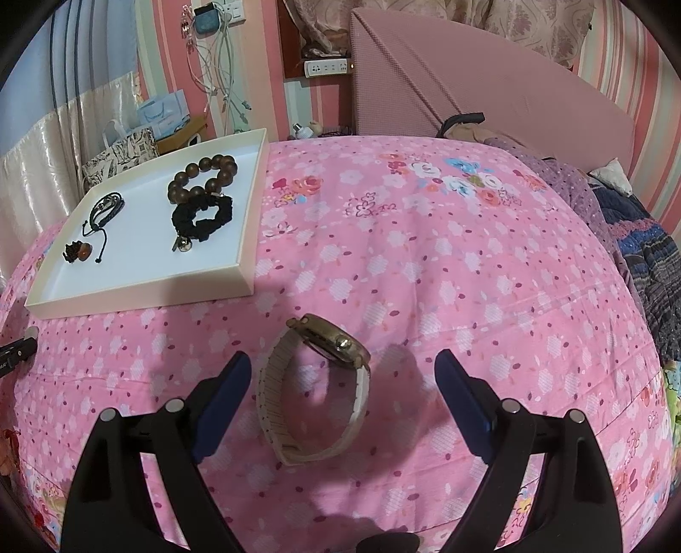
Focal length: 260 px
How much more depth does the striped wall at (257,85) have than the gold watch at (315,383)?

~21.9 inches

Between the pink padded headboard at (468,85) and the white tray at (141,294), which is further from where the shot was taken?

The pink padded headboard

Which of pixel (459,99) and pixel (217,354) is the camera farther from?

Pixel (459,99)

